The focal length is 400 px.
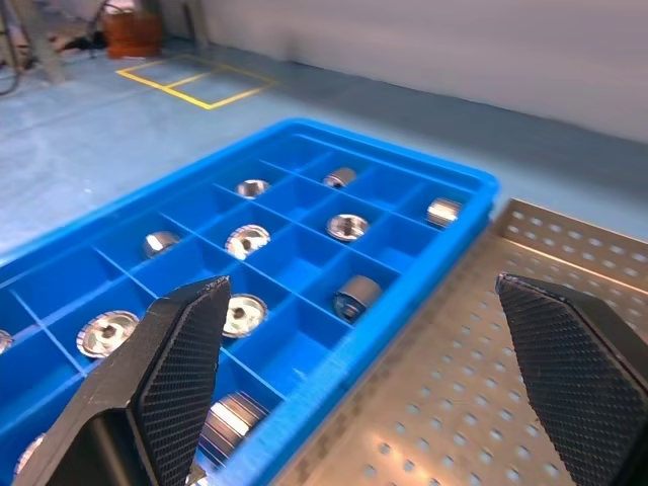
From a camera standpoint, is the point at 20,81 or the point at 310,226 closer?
the point at 310,226

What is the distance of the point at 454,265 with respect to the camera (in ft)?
0.94

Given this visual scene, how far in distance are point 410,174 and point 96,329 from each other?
0.27 metres

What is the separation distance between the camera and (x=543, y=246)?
342 millimetres

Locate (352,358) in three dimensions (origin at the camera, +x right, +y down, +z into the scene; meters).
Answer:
(0.017, 0.058, 0.200)

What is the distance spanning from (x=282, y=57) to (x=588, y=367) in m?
0.86

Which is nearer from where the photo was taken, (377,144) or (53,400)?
(53,400)

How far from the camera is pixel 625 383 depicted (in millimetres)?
61

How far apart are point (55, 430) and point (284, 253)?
0.26 m

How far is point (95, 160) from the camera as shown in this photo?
50.4 centimetres

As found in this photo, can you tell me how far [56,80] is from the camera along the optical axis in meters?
0.80

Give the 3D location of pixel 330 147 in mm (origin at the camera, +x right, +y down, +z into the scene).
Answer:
(12, -93, 393)

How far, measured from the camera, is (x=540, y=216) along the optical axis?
0.33 m

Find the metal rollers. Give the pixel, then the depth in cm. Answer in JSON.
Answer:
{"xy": [355, 296], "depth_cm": 26.0}

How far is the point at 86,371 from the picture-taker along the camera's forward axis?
0.723 ft

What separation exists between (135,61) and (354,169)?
702 mm

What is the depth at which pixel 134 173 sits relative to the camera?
469 mm

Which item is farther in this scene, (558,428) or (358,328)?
(358,328)
